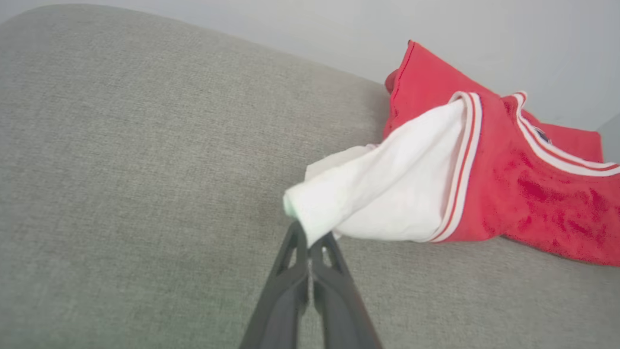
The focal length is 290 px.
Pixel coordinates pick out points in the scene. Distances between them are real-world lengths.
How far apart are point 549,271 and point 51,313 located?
360 mm

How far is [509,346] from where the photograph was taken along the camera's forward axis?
19.3cm

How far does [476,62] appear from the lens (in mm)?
496

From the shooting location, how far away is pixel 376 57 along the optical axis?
20.36 inches

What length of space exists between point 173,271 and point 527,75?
23.97 inches

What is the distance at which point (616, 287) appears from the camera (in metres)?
0.266

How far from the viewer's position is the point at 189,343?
0.151 metres

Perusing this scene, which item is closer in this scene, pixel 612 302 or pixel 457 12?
pixel 612 302

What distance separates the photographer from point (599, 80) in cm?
47.9

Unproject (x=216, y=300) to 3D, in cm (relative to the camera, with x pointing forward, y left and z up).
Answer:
(16.6, 5.4, -7.3)

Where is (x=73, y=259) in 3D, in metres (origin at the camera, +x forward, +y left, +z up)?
(0.161, 0.134, -0.048)

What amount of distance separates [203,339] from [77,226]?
0.102 m

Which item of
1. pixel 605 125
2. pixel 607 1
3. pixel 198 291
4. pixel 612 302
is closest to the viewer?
pixel 198 291

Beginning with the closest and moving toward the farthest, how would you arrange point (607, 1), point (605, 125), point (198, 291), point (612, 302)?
1. point (198, 291)
2. point (612, 302)
3. point (607, 1)
4. point (605, 125)

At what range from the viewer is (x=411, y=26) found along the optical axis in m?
0.470

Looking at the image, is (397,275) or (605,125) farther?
(605,125)

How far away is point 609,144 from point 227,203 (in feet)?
2.526

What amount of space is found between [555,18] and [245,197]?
1.748ft

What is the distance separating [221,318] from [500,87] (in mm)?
587

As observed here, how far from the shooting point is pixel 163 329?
15.1cm

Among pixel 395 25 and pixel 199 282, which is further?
pixel 395 25

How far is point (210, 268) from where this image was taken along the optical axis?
0.176 m

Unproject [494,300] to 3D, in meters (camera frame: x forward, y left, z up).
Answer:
(0.212, -0.138, -0.095)
